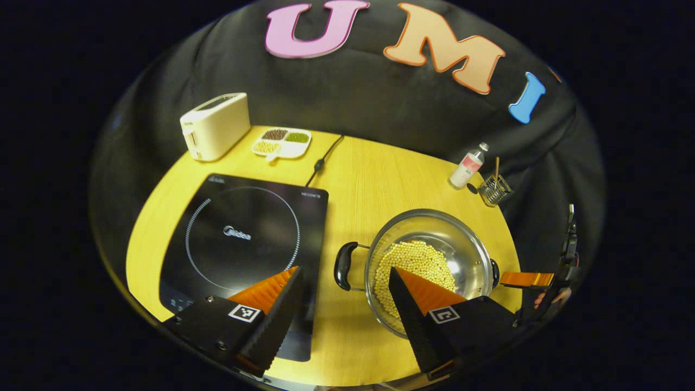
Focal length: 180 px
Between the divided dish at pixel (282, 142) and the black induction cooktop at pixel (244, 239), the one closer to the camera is the black induction cooktop.
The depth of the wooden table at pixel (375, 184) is 16.6 inches.
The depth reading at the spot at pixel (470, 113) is 14.9 inches.
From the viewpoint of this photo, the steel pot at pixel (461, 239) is 11.2 inches away.
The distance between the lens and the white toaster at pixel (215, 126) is 11.8 inches.
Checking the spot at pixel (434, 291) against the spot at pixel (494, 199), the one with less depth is the spot at pixel (434, 291).
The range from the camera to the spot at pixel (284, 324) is 3.0 inches.
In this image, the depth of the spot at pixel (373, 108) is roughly 17.3 inches.
